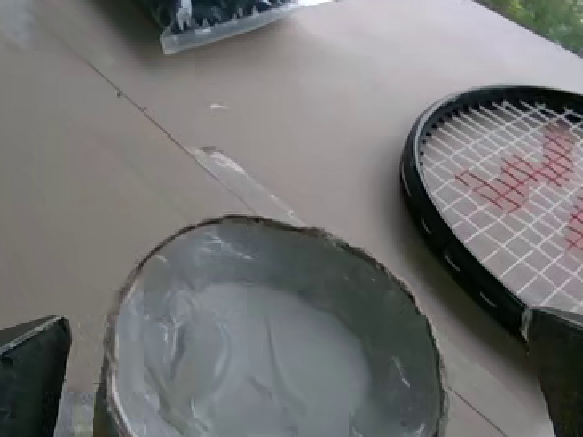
Can you estimate how far point (x=8, y=360) is from point (x=381, y=61) (inches)? 16.3 in
Which is nearer in depth, point (x=162, y=135) or point (x=381, y=61)? Point (x=162, y=135)
Measure how far point (x=277, y=210) and point (x=20, y=400) are from each other. Use inches. 10.6 in
Can you measure point (x=148, y=346) to point (x=225, y=76) (inches)? 14.1 in
Say the depth of point (x=225, y=76). Use inches. 16.6 in
